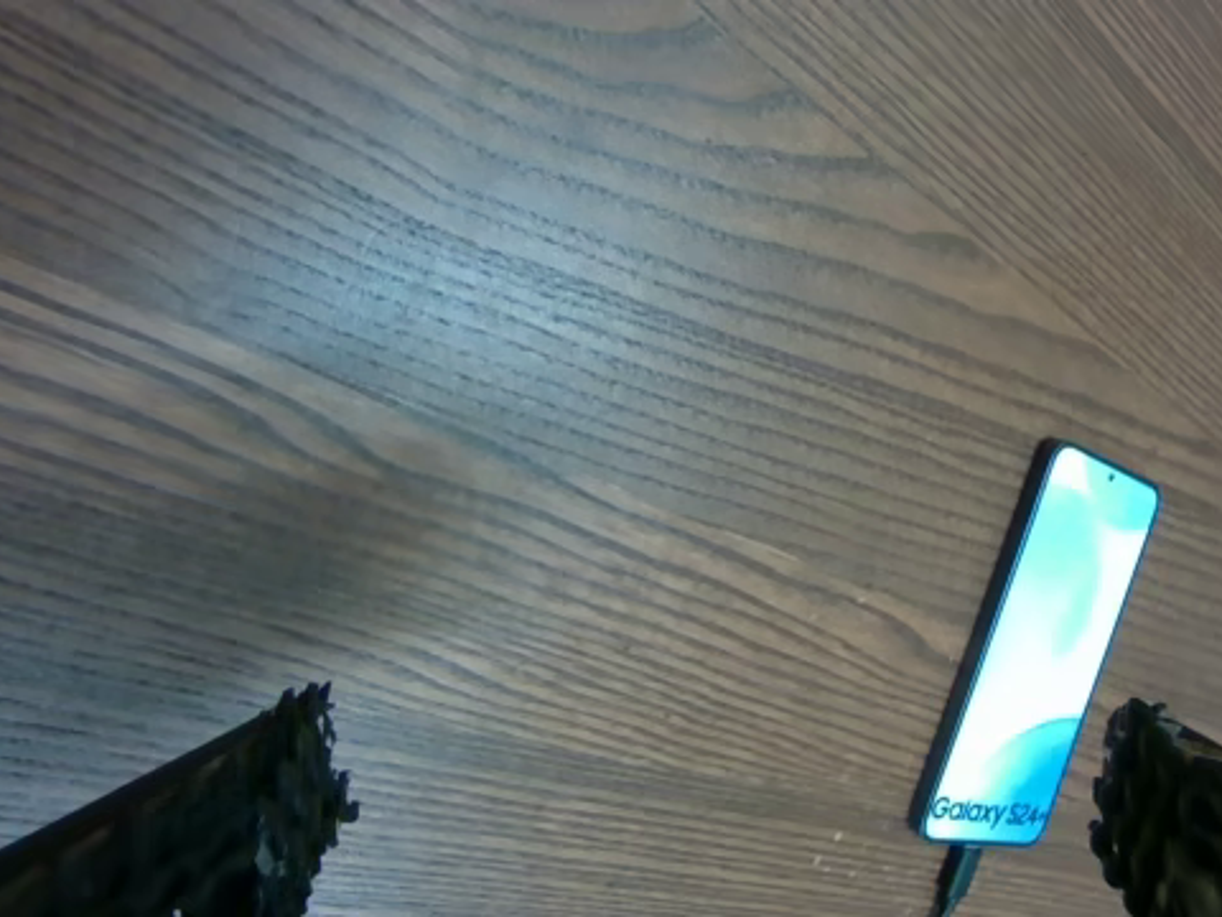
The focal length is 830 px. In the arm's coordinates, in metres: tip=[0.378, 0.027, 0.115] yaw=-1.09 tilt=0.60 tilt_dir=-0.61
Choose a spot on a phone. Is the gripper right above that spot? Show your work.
Phone: at (1085, 520)
Where the gripper would land: (453, 513)
Offset right in the picture ≈ 0.232 m
Offset up in the picture ≈ -0.029 m
Picture right, in the arm's axes = (cos(yaw), sin(yaw)) = (cos(-1.09), sin(-1.09)) = (0.462, -0.887)
Picture up, in the arm's axes = (-sin(yaw), cos(yaw)) = (0.887, 0.462)
Move = offset right × picture right + offset up × picture up = 0.232 × (0.462, -0.887) + (-0.029) × (0.887, 0.462) = (0.081, -0.219) m
Target = tip + move = (0.378, 0.027) + (0.081, -0.219) = (0.459, -0.192) m
Distance to move = √(0.081² + (-0.219)²) = 0.233 m
Lined up (within 0.02 m)? 0.233 ≥ 0.02, so no
